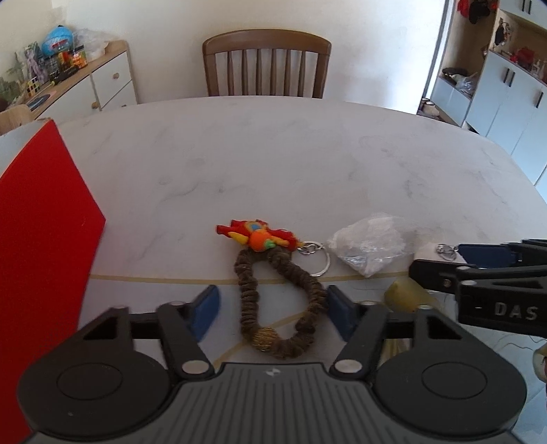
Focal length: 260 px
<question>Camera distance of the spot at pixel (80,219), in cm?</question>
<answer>15.7 cm</answer>
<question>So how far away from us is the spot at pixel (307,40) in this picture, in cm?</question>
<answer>74.3 cm</answer>
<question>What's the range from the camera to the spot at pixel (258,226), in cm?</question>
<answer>18.1 cm</answer>
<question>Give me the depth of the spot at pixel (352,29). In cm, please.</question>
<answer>77.5 cm</answer>
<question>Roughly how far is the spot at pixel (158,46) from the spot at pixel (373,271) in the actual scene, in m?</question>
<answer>1.066 m</answer>
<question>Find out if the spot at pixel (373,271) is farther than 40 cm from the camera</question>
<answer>no</answer>
